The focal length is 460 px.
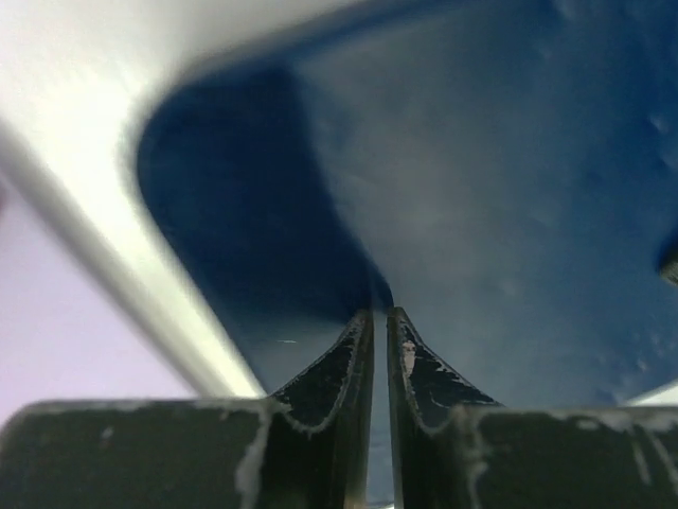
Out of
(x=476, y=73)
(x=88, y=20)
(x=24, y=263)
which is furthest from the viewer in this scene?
(x=24, y=263)

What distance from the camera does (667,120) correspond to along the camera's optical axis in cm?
13.5

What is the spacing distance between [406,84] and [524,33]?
0.035 meters

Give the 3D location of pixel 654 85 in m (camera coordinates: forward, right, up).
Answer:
(0.129, 0.096, 0.052)

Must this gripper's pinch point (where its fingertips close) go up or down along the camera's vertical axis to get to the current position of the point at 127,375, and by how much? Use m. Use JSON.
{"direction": "down", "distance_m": 0.035}

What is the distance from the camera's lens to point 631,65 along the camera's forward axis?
0.126 m

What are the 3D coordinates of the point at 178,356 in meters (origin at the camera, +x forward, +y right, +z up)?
(0.212, -0.071, -0.046)

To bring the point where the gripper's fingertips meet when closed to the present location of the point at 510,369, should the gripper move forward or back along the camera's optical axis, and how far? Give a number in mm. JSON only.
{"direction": "forward", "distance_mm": 27}

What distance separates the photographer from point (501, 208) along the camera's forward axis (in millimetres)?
143

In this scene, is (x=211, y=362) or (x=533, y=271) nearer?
(x=533, y=271)

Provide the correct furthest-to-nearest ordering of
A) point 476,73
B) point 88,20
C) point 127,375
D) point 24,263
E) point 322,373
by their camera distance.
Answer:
1. point 127,375
2. point 24,263
3. point 88,20
4. point 476,73
5. point 322,373

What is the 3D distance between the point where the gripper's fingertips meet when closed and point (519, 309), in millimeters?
55

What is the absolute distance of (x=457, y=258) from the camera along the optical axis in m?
0.149

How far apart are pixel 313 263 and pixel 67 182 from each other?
0.096 m

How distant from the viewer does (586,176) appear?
141 millimetres

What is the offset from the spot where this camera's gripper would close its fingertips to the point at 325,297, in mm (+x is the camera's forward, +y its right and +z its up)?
(0, -17, 5)

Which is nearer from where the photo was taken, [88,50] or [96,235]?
[88,50]

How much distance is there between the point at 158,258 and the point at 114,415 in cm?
16.4

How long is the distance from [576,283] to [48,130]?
0.191 m

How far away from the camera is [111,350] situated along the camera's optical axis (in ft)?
0.669

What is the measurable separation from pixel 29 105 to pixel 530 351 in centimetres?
19.5

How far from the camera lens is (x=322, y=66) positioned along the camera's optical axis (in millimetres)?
118

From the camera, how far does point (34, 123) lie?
15.9cm

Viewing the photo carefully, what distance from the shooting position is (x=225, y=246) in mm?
137

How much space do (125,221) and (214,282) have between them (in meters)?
0.062

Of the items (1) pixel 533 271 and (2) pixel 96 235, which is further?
(2) pixel 96 235

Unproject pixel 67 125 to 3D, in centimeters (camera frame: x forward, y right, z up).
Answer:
(16.1, -9.0, 4.3)
